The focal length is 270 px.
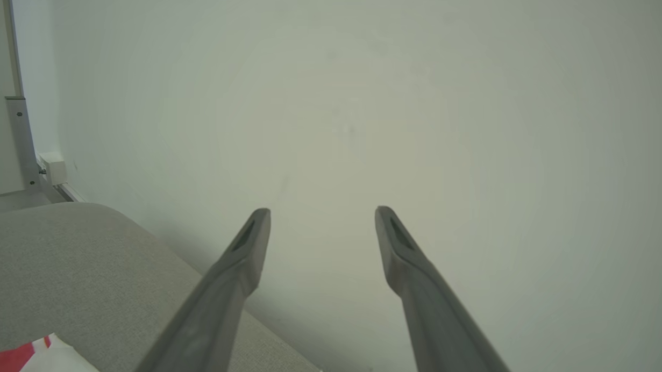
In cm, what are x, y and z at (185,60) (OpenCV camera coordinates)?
(-26.5, -22.9, 48.7)

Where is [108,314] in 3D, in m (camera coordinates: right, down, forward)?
(-0.245, 0.141, 0.266)

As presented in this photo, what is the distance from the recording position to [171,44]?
49.9 cm

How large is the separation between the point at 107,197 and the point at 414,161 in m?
0.882

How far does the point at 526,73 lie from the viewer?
0.257 meters

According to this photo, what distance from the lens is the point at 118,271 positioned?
1.085 feet

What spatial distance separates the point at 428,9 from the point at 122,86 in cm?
67.2

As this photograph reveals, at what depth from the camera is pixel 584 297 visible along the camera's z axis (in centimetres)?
25.5

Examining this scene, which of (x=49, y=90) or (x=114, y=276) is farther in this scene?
(x=49, y=90)

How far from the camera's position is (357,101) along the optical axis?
0.343 meters

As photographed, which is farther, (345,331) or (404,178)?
(345,331)

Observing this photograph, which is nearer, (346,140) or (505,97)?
(505,97)

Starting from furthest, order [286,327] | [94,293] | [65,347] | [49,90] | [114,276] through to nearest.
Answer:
[49,90], [286,327], [114,276], [94,293], [65,347]

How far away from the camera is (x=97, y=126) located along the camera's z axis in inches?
27.86

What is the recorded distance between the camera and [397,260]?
8.3cm

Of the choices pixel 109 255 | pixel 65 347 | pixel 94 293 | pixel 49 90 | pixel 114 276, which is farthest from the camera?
pixel 49 90

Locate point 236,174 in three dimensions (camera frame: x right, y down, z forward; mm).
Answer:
(-169, -21, 470)

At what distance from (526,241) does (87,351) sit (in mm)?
460

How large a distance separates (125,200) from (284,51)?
24.93 inches

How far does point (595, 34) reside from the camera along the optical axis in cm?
22.9

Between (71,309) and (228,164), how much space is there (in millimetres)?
294

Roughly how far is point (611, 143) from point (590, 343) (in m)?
0.217

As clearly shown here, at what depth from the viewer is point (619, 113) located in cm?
22.7
